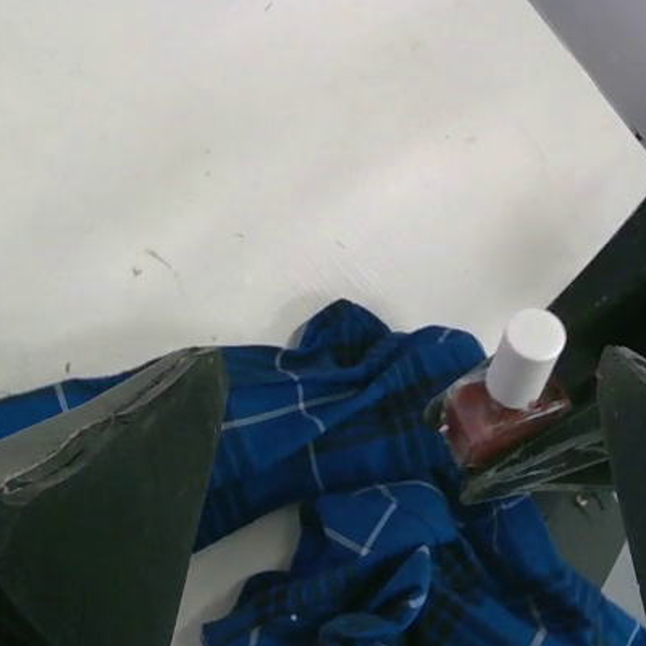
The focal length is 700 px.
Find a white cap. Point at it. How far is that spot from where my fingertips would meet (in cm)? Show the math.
Where the fingertips would meet: at (408, 363), depth ≈ 14.9 cm
White cap: at (533, 338), depth ≈ 18.1 cm
Forward = object depth - fingertip depth = 18.1 - 14.9 = 3.2 cm
Right of the fingertips ≈ 3.2 cm
Down from the fingertips ≈ -0.2 cm
Distance = √(forward² + right² + down²) = √(3.2² + 3.2² + (-0.2)²) = 4.5 cm
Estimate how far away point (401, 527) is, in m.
0.366
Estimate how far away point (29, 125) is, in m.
0.417
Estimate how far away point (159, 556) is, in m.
0.113
